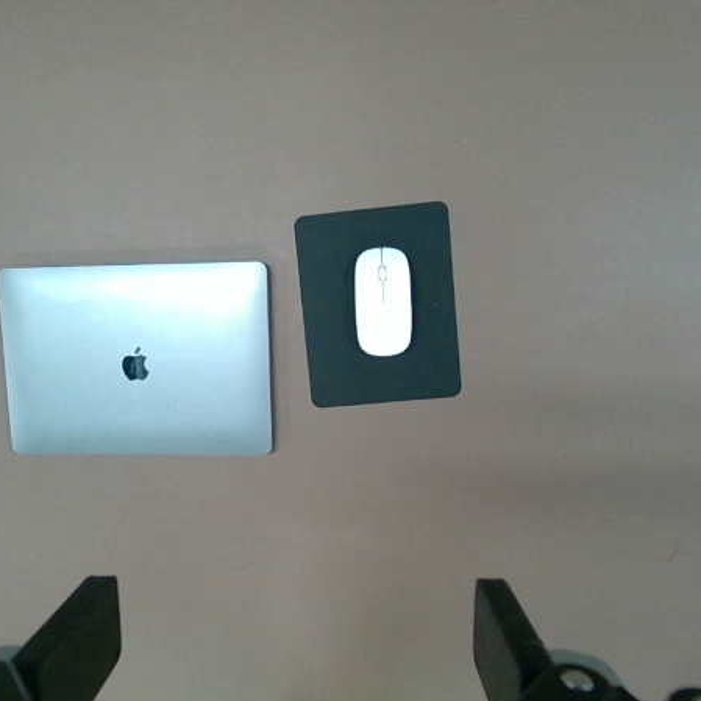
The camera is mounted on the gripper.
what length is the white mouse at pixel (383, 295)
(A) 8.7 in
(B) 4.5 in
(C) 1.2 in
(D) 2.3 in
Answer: (B)
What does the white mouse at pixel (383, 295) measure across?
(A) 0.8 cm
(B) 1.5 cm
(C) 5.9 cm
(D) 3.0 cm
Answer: (C)
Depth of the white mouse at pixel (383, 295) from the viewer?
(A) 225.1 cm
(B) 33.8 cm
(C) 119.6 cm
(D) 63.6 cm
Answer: (D)
